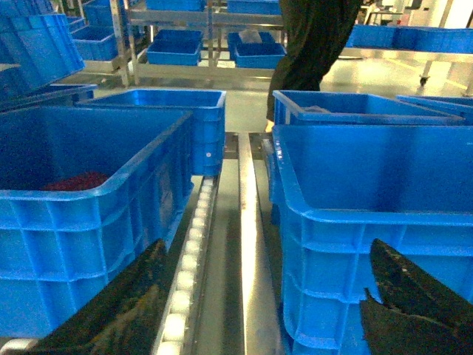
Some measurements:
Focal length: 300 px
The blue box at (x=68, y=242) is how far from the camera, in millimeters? about 231 mm
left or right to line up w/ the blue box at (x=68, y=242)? left
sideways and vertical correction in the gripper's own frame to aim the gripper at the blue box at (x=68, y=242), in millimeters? left 145 mm, down 86 mm
